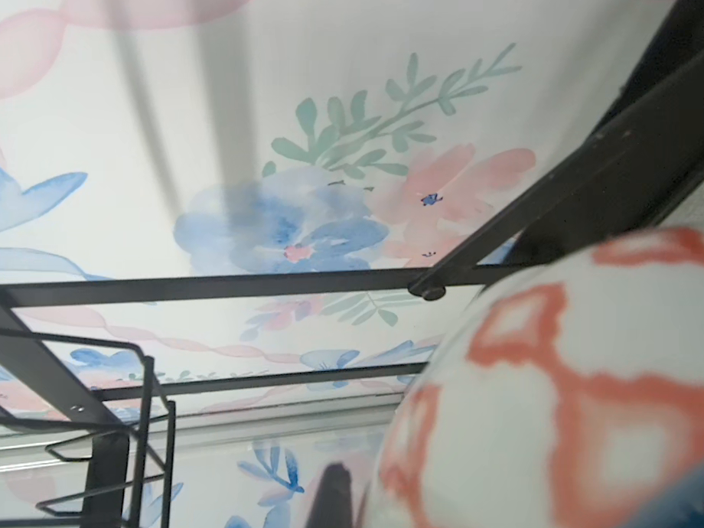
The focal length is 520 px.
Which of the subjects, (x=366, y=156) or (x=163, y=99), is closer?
(x=163, y=99)

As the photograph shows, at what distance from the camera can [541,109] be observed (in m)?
0.246

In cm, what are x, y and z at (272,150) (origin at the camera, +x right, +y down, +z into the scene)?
(-4.1, -5.5, 25.8)

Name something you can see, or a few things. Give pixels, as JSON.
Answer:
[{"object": "bowl", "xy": [629, 418]}]

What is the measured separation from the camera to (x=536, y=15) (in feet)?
0.650

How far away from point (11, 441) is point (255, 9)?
63.4 cm

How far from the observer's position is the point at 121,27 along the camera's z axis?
19.0cm

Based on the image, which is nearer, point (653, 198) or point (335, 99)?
point (653, 198)

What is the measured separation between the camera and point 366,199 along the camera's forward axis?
0.303 metres

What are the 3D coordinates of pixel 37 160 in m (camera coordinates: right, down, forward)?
(-0.151, -0.048, 0.251)

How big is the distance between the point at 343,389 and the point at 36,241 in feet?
1.405

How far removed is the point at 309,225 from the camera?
0.322 meters

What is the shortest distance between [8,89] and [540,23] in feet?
0.728

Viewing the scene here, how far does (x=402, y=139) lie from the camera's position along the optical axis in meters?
0.260

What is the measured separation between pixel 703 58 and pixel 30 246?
0.342m

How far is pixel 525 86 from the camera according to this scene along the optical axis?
0.764 ft

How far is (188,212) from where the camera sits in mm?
300

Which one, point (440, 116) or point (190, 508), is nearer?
point (440, 116)
